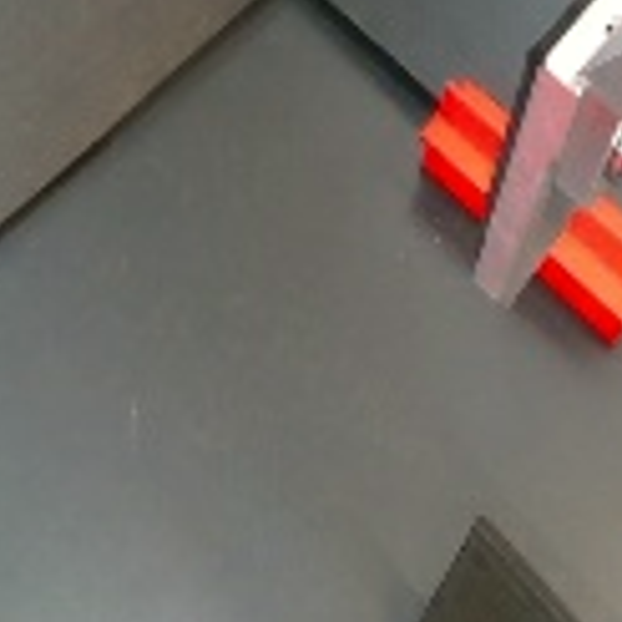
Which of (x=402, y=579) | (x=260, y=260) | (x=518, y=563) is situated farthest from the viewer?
(x=260, y=260)

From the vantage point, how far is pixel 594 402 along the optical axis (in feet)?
1.044

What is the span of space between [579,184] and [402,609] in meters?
0.190

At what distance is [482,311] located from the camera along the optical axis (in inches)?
13.09

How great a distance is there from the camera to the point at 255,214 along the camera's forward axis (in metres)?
0.346

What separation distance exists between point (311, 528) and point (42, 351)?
0.119 m

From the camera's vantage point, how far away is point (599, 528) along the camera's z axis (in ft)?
0.977

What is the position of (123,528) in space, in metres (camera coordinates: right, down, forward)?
(-0.068, 0.059, 0.290)

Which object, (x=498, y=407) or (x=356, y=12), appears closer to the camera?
(x=498, y=407)

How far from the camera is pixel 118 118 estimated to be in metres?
0.354

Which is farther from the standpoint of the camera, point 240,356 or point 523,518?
point 240,356

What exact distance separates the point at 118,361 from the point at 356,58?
16.2 centimetres

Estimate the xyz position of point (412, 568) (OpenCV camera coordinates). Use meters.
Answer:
(0.035, 0.068, 0.289)

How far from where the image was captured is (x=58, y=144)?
0.339m

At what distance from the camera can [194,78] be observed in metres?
0.375

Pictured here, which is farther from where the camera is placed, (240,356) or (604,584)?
(240,356)

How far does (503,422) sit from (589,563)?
0.047m

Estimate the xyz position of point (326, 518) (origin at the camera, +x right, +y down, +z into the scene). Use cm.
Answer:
(0.5, 5.6, 29.5)

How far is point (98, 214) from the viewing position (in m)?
0.342

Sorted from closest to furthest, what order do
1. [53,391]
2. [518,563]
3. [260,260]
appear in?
1. [518,563]
2. [53,391]
3. [260,260]

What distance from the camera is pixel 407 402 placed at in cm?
31.4

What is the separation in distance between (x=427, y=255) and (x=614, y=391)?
0.084 m
